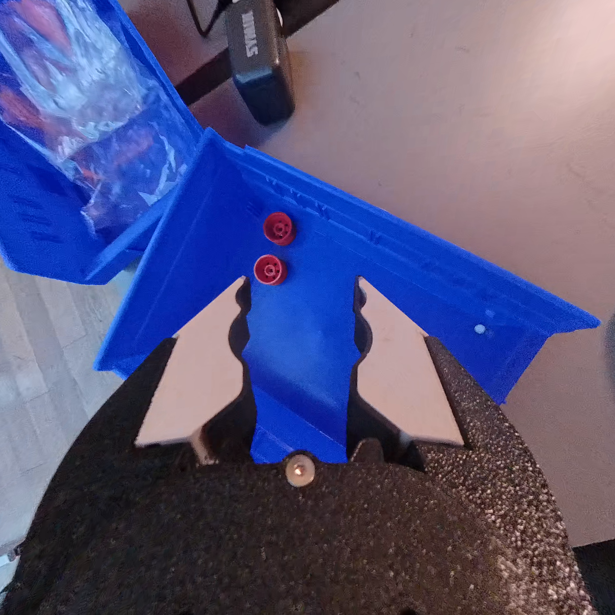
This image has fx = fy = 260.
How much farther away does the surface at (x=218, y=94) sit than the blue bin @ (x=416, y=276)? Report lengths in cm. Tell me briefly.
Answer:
About 6.8 cm.
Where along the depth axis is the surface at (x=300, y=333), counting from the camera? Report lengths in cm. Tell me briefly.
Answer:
I'd say 28.3 cm.
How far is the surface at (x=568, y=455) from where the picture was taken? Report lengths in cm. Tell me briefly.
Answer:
Looks like 23.3 cm.
